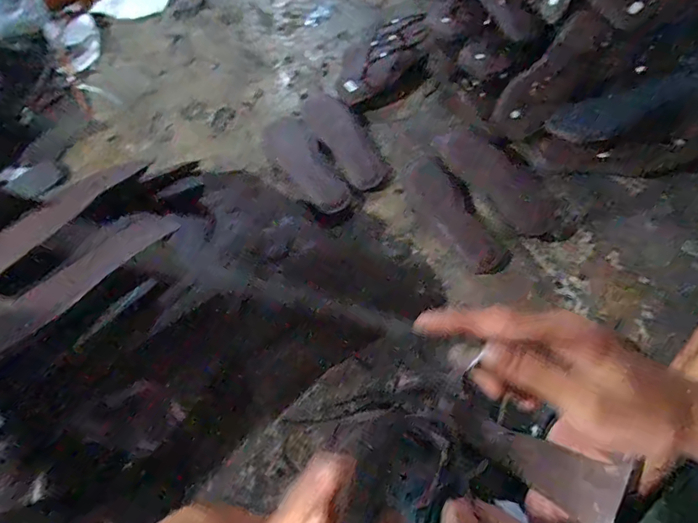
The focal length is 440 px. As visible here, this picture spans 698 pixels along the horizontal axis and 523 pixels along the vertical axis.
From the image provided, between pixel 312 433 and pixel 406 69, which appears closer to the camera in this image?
pixel 312 433

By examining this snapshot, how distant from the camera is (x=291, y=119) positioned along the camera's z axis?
0.848 metres

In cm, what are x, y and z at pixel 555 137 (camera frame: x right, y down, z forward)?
(34.1, -20.6, 72.5)

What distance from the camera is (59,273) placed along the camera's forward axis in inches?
22.00

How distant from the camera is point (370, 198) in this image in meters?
0.758

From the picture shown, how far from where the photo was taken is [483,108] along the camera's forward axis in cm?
78.2

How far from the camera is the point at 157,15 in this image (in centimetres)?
100.7

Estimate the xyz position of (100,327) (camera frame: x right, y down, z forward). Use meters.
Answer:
(-0.329, 0.087, 0.579)

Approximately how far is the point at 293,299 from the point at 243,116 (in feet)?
1.348

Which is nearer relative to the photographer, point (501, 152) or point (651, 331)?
point (651, 331)

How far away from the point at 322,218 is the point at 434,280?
21.1 centimetres

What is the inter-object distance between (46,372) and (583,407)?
0.592 m

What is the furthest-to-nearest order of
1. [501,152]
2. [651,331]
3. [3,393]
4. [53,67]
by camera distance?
1. [53,67]
2. [501,152]
3. [651,331]
4. [3,393]

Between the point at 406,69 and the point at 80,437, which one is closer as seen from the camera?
the point at 80,437

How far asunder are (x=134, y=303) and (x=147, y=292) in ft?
0.073

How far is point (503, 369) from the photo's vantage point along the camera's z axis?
0.246 m

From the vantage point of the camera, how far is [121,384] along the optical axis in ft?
1.918

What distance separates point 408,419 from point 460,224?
0.325 meters

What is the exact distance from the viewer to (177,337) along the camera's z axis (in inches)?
24.58

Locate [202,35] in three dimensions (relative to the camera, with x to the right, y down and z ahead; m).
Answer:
(-0.324, -0.501, 0.970)

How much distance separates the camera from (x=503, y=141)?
771mm

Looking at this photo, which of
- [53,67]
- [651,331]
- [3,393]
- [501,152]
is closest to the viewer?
[3,393]

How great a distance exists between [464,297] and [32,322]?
58.4 cm
